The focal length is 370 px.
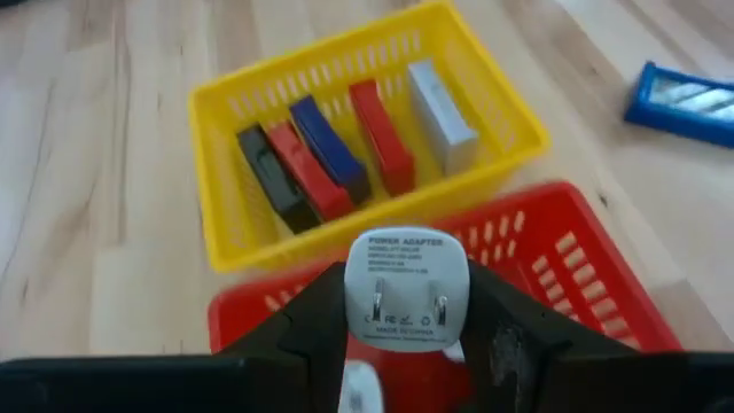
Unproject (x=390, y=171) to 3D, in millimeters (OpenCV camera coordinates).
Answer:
(11, -20, 190)

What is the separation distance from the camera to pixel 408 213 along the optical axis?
6.20 inches

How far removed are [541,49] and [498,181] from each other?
0.148 meters

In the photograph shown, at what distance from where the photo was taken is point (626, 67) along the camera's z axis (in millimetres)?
236

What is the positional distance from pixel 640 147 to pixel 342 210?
0.572 feet

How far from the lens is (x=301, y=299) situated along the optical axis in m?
0.079

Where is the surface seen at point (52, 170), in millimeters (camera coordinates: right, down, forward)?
(-234, -29, 270)

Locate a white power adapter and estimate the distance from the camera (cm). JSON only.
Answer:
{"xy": [407, 288], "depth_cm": 8.8}

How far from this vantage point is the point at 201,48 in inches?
12.12

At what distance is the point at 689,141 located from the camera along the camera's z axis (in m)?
0.207

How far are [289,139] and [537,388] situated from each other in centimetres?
17.4

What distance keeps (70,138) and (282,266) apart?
242mm

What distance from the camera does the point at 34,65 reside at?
0.331 metres

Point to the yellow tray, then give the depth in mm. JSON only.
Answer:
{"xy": [219, 109], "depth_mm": 209}

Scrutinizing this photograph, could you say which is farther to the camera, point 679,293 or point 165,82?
point 165,82

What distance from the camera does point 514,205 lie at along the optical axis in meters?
0.149

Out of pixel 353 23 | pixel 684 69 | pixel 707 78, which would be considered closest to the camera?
pixel 707 78

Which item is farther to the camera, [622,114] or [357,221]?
[622,114]

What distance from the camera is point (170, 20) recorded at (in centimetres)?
33.2
